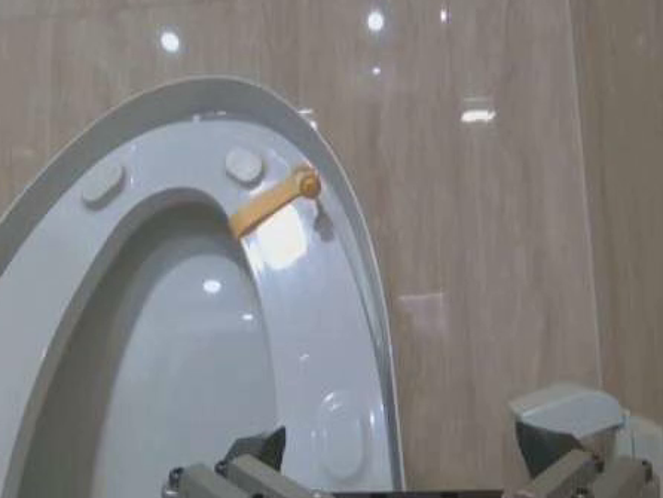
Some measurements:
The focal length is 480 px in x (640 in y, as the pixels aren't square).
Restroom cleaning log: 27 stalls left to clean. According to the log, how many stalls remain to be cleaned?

27 stalls

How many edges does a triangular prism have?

Nine edges

Quick one: the surface at x=31, y=284 nearer the lens than the surface at x=521, y=347? Return a boolean.

True

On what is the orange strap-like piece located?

The orange strap-like piece is on the white toilet seat.

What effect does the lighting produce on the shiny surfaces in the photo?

Bright reflected highlights

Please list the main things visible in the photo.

Toilet seat and lid, orange strap, gripper fingers, glossy beige surface

